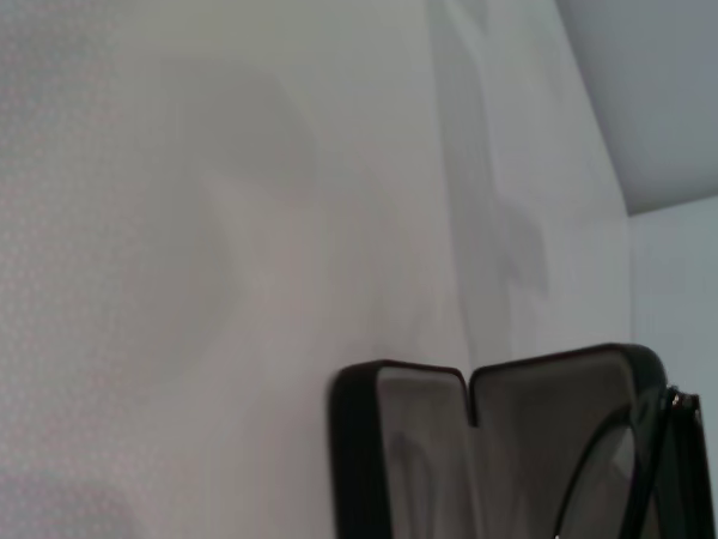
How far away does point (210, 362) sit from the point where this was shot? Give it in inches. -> Approximately 6 in.
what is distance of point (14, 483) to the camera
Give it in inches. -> Approximately 4 in.
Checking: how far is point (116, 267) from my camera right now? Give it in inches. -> Approximately 5 in.
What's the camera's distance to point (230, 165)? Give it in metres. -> Approximately 0.17 m.
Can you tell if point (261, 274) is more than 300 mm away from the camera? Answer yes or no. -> No.
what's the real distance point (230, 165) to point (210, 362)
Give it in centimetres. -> Approximately 5 cm.
